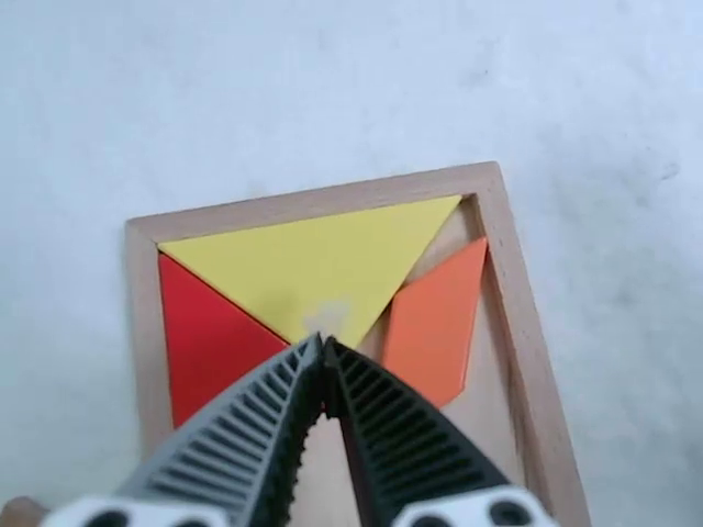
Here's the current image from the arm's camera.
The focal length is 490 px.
The spot at (622,505) or the spot at (253,430): which one is farther away from the camera?
Answer: spot at (622,505)
What's the range from the camera to the spot at (480,289)? Answer in m. Number only.
Answer: 0.158
Guess how far the spot at (302,107) is from the lens. Answer in m. Number only.
Answer: 0.172
Measure the spot at (47,481) to the spot at (302,107), straight line. Answer in m. Number only.
Answer: 0.142
How far off is the spot at (483,204) from whoever took this picture? Answer in m. Number only.
Answer: 0.162
Camera distance of the spot at (47,481)? Answer in m. Number only.
Answer: 0.147
What's the z-distance of the spot at (283,115) from the camera? Answer in m. Number only.
Answer: 0.171
